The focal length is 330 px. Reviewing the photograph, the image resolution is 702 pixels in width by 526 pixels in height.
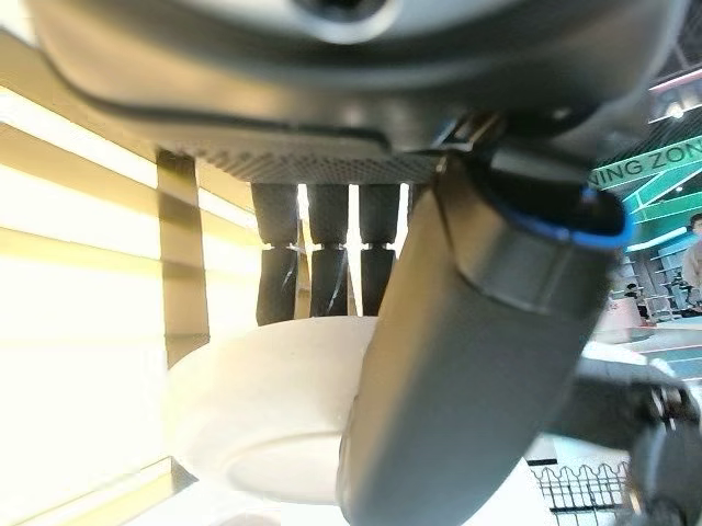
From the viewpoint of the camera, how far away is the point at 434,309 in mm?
53

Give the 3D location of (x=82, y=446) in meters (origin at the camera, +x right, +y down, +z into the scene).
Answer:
(-0.453, 0.268, 0.537)

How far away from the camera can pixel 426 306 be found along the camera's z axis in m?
0.05

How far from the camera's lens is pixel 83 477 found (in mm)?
528

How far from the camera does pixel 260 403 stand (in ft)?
0.31

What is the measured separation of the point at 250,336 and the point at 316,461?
0.05 metres

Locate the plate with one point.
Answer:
[263,404]

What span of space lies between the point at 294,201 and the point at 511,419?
0.319 ft

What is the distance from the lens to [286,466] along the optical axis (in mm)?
116

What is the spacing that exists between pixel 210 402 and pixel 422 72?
0.10 metres

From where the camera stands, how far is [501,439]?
65mm

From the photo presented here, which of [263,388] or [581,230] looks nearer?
[581,230]

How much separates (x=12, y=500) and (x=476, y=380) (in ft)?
2.21

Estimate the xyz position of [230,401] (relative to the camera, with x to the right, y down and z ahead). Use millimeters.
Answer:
(-38, 35, 96)

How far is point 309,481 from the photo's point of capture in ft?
0.42

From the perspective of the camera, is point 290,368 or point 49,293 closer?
point 290,368

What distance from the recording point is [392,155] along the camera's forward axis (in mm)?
63

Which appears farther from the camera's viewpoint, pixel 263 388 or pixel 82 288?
pixel 82 288
